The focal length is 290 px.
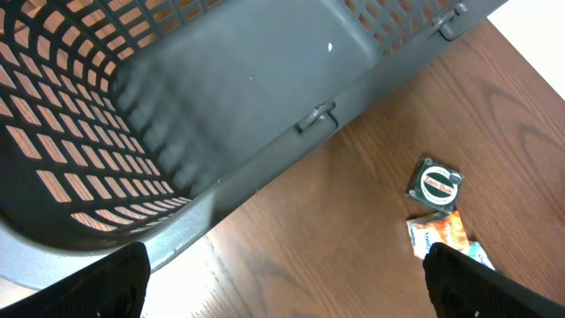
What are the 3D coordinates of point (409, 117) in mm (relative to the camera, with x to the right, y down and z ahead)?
(197, -67, 452)

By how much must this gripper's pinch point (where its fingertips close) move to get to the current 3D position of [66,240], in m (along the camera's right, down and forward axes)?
(-0.103, 0.005, 0.040)

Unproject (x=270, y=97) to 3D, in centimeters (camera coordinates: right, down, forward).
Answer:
(-2.1, -9.4, 43.5)

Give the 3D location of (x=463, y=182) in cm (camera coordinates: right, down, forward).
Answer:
(27.8, 3.5, 44.1)

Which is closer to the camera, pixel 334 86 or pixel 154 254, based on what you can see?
pixel 154 254

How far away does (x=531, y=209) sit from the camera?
17.42 inches

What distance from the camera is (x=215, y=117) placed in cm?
42.3

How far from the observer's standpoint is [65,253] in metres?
0.125

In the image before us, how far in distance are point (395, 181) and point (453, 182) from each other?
0.079 m

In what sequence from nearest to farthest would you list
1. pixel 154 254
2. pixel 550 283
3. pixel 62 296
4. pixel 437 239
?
pixel 62 296 → pixel 154 254 → pixel 437 239 → pixel 550 283

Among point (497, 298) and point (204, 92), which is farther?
point (204, 92)

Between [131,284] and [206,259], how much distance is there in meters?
0.329

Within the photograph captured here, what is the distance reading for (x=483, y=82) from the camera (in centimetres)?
47.3

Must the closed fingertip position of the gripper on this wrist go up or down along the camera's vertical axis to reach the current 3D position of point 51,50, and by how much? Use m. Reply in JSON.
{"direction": "up", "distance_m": 0.148}

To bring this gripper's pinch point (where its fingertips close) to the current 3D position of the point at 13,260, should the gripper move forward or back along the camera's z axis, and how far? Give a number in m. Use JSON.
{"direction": "forward", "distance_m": 0.027}

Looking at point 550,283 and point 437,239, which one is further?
point 550,283

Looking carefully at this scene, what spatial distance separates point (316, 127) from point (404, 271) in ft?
1.118

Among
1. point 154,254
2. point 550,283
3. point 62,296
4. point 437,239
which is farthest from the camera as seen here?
point 550,283

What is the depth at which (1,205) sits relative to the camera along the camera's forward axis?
0.130 m

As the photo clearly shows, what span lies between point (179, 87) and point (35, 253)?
0.340 metres

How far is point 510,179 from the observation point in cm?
44.8

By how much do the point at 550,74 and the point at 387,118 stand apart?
0.981 feet

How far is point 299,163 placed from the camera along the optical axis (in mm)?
423

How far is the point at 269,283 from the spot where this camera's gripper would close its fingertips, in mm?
331

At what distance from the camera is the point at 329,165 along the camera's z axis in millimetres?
428

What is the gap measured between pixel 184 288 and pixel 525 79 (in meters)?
0.632

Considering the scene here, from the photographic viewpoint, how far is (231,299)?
1.274ft
